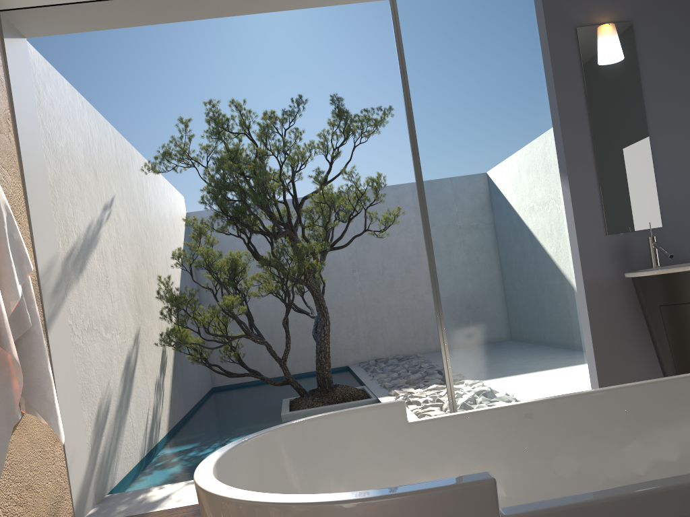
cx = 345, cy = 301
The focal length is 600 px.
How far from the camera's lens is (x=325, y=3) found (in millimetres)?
3895

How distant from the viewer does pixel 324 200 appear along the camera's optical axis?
5415 mm

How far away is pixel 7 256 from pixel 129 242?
2.79m

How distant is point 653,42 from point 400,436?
3.17 metres

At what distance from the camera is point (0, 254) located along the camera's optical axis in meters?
2.84

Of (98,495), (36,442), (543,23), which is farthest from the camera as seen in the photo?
(98,495)

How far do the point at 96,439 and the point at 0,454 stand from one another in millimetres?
1421

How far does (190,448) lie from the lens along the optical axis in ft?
17.4

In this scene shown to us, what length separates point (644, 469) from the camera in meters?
1.97

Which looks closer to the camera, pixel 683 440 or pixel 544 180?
pixel 683 440

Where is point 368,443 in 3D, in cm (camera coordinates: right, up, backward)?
(7, -45, -190)

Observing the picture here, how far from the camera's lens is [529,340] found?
369 cm

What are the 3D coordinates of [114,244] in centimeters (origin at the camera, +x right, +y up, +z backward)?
(-196, 49, -507)

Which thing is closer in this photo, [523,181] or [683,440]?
[683,440]

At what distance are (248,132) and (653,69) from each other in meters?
3.41

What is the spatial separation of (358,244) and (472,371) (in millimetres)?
6029

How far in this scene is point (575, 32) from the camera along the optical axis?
3.61m

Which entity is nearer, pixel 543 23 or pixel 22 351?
pixel 22 351

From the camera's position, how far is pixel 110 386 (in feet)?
14.5

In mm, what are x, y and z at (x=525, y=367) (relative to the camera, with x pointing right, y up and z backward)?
(1119, -406, -3688)

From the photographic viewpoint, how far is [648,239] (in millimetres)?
3520

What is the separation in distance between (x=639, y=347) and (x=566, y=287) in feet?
1.84

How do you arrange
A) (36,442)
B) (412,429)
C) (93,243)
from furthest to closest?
(93,243) → (36,442) → (412,429)
